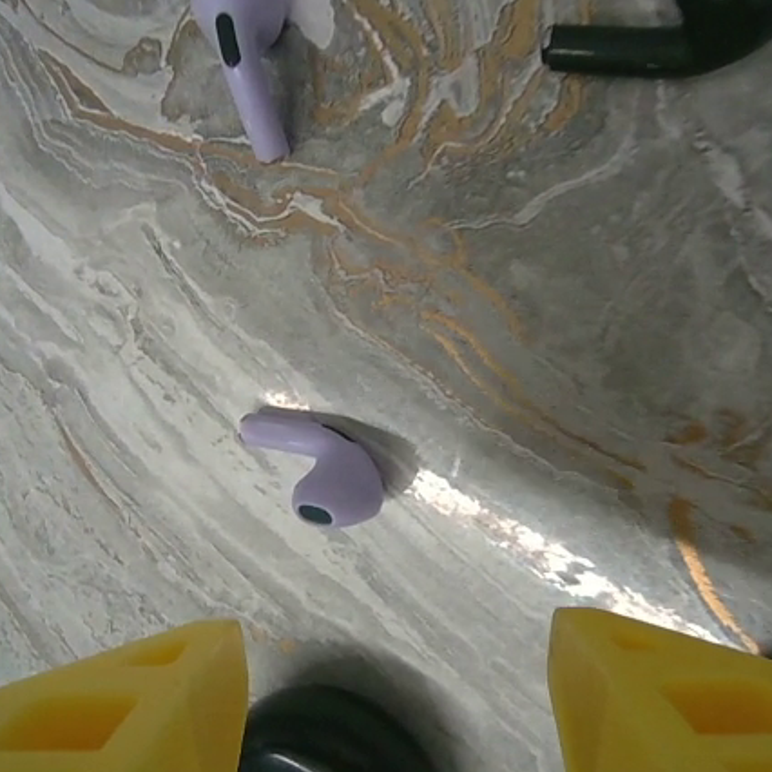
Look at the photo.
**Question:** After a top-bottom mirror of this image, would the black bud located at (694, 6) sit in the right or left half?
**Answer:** right

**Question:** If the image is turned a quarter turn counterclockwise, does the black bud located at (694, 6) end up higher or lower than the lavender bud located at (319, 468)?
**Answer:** higher

